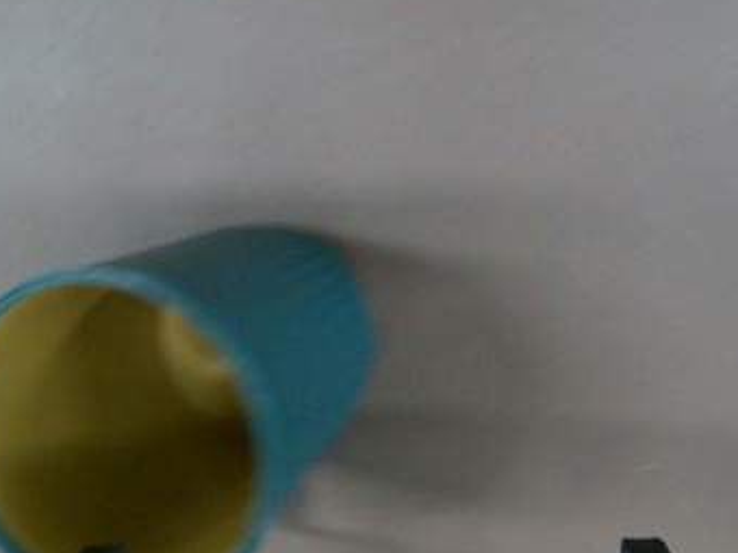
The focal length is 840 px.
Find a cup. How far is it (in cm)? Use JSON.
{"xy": [144, 400], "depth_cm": 26.6}
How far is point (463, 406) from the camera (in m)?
0.27
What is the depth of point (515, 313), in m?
0.26
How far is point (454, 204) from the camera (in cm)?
25.9
